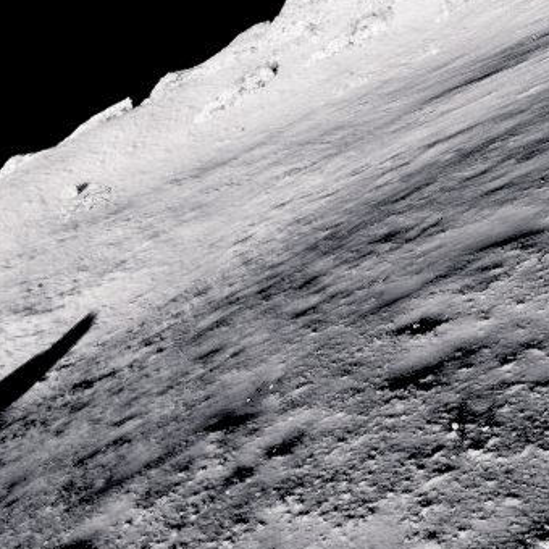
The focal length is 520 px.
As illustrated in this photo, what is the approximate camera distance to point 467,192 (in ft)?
33.0

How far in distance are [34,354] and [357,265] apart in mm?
26391

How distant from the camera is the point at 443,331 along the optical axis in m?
5.14

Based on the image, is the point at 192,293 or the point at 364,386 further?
the point at 192,293

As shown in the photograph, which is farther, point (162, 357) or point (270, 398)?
point (162, 357)

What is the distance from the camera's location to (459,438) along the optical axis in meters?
3.45

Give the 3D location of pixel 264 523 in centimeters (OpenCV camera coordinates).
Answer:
(-7, 187, 377)

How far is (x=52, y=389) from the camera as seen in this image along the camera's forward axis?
2149 centimetres

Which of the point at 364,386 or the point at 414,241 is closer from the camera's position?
the point at 364,386

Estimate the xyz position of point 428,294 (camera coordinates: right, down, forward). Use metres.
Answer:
(1.89, 0.25, 6.14)

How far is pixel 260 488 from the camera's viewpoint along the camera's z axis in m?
4.24

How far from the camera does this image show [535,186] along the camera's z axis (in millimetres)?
7994

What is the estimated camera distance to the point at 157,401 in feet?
29.6

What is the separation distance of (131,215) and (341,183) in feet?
104

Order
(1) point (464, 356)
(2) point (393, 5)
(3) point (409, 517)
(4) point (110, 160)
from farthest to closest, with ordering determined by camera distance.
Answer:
(4) point (110, 160), (2) point (393, 5), (1) point (464, 356), (3) point (409, 517)

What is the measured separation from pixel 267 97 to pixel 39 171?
110 feet

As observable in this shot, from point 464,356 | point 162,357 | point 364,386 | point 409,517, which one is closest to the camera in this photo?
point 409,517

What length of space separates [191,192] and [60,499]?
4108 centimetres

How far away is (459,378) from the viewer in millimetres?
4180

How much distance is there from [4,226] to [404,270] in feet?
220

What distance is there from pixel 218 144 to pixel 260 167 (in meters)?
22.2

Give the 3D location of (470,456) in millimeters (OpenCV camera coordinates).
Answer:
(1298, 1198, 3220)

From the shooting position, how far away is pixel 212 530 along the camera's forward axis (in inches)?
160
